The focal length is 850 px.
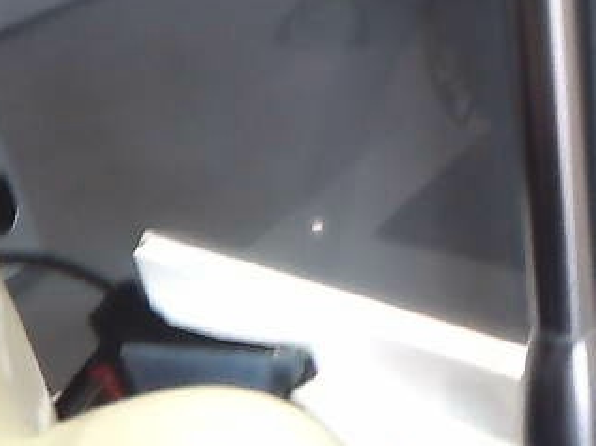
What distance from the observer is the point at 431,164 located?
372 mm

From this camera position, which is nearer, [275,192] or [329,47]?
[329,47]

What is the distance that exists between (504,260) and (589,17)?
0.171 m

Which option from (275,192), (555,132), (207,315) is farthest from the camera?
(207,315)

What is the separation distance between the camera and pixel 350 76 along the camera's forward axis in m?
0.377

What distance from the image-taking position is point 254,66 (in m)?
0.414

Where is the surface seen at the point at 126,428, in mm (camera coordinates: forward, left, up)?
(90, 16, -20)

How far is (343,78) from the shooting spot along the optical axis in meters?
0.381

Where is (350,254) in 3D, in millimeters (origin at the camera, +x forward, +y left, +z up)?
(441, -27, -16)

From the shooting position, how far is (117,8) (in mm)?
458

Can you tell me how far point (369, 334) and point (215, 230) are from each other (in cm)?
11.8

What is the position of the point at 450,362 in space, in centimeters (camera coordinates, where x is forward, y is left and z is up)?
(40.9, -7.3, -6.7)

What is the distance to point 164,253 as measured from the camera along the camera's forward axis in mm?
549

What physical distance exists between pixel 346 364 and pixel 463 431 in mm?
70

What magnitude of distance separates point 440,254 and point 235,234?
0.142 metres

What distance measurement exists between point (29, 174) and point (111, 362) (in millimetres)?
336

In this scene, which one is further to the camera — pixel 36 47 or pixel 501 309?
pixel 36 47

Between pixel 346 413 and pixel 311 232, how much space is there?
98 millimetres

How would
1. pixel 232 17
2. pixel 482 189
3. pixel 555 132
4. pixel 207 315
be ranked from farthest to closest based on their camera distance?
pixel 207 315, pixel 232 17, pixel 482 189, pixel 555 132

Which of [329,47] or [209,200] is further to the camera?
[209,200]

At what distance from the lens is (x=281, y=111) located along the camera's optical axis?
1.374 feet

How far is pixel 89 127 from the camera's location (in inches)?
20.99

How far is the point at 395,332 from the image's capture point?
0.436 metres
